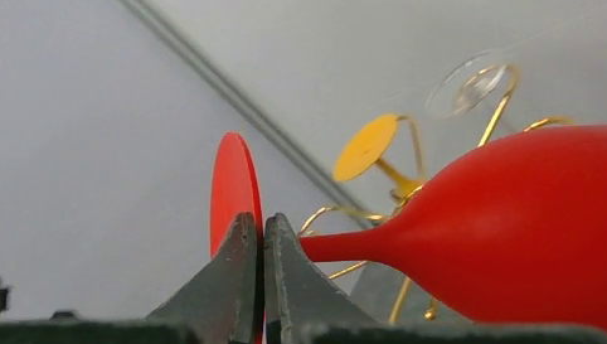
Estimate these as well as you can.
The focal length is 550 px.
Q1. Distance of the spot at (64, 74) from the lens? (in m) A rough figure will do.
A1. 0.86

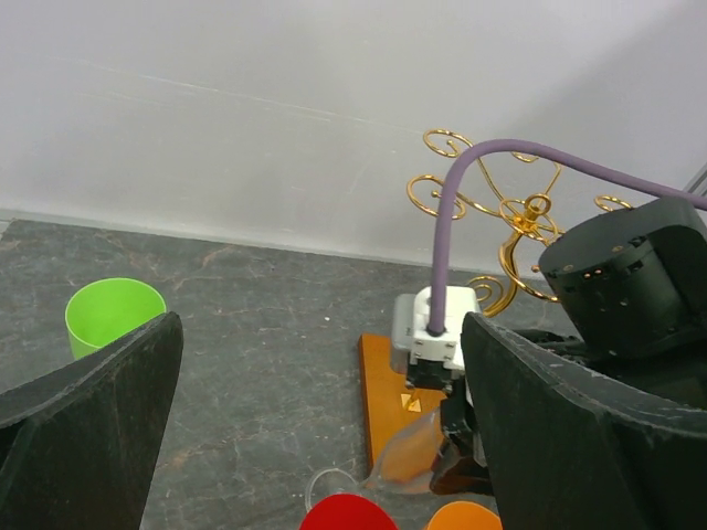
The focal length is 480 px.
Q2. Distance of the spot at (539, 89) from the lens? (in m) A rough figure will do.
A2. 0.73

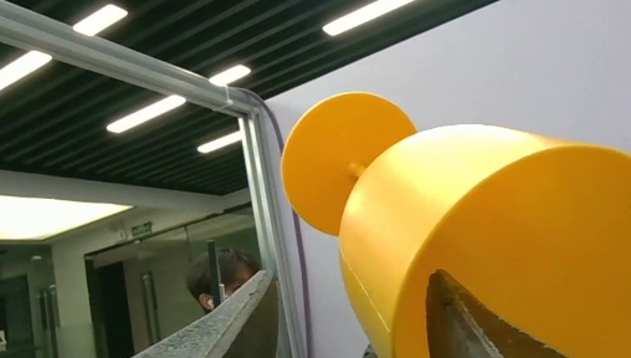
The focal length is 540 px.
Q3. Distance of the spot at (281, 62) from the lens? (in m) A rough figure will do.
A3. 3.21

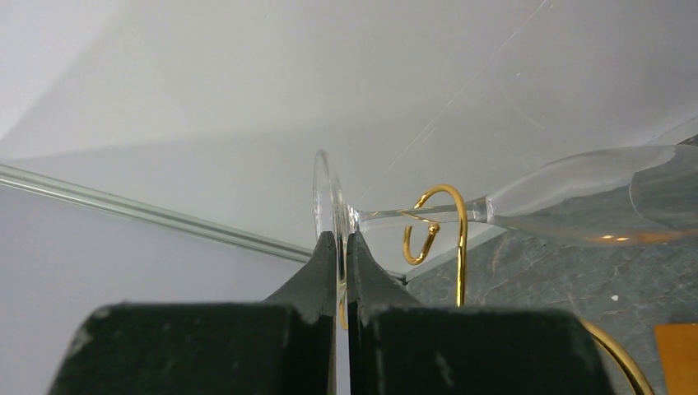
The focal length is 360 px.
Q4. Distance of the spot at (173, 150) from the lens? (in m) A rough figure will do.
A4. 0.58

